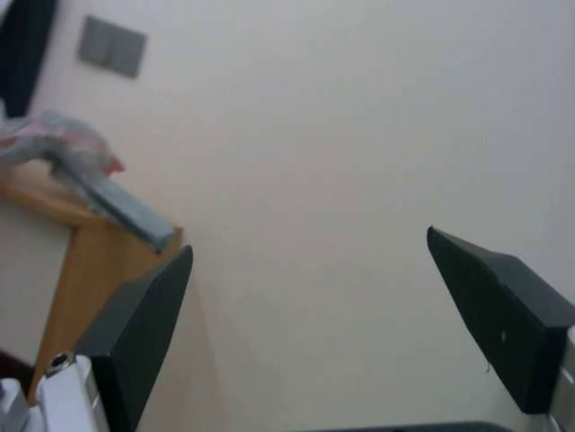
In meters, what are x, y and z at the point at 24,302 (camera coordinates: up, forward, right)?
(-0.084, 0.391, -0.357)

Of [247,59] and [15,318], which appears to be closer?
[15,318]

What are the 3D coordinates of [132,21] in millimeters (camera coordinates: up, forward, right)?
(392, 766, -413)

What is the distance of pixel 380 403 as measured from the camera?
662 millimetres

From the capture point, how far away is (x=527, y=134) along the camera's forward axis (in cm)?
67.2

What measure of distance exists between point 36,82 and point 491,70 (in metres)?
1.159

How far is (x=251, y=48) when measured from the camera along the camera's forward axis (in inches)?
29.09

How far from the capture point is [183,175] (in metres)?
0.730

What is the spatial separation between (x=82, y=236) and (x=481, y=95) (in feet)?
2.736

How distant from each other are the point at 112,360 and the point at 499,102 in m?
0.850

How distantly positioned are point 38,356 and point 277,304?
0.436 m

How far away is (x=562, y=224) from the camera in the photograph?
2.142ft

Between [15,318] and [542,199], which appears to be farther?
[542,199]

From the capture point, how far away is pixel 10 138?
0.381 meters

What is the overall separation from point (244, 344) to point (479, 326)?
0.653m

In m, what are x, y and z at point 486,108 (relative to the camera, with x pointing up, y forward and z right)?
(0.197, 0.684, 0.469)

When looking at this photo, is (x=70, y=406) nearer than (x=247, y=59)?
Yes

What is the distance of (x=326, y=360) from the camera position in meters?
0.676

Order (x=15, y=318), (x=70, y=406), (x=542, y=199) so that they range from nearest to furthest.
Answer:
(x=70, y=406) → (x=15, y=318) → (x=542, y=199)

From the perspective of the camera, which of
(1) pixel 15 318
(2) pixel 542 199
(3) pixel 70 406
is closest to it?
(3) pixel 70 406

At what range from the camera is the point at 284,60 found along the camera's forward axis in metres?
0.730

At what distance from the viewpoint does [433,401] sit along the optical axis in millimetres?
653

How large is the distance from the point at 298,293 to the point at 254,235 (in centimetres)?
14.7
